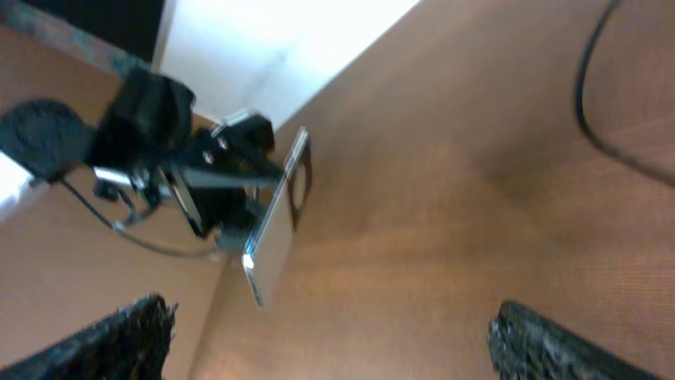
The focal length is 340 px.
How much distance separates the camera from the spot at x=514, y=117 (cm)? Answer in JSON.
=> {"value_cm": 31.5}
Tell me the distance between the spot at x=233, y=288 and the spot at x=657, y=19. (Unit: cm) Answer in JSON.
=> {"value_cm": 81.9}
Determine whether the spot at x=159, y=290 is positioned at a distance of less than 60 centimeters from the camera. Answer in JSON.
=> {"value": false}
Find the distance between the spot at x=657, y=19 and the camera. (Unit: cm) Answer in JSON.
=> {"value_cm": 24.3}
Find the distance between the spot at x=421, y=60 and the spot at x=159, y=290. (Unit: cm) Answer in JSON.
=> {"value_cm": 84.0}
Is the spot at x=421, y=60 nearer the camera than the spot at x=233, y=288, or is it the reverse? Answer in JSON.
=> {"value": "spot at x=421, y=60"}
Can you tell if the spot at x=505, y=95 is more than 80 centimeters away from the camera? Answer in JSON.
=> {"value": false}
